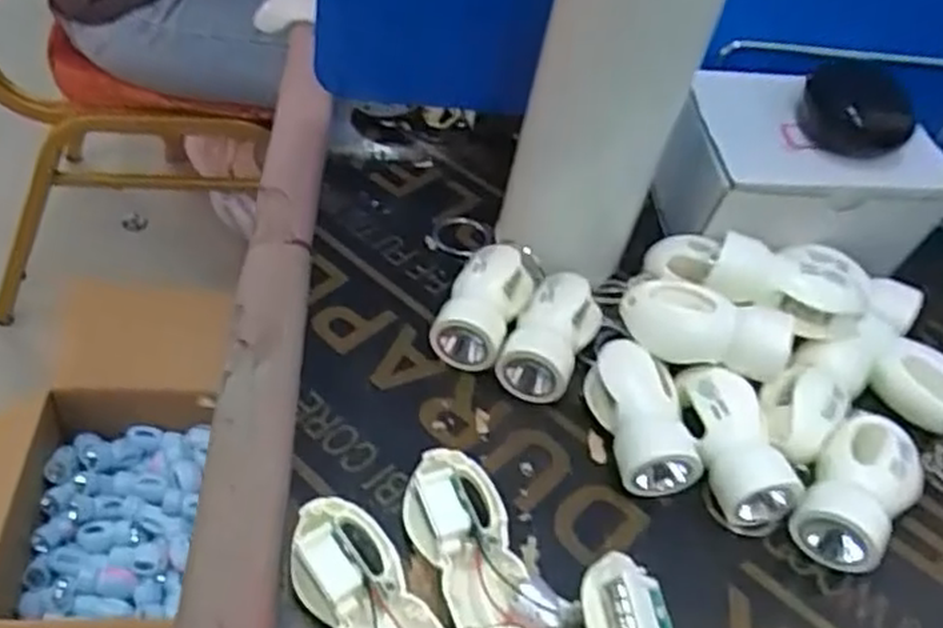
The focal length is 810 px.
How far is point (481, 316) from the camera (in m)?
0.352
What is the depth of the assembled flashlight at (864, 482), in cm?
31.5
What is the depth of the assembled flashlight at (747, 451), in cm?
32.4
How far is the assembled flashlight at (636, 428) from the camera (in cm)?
33.3
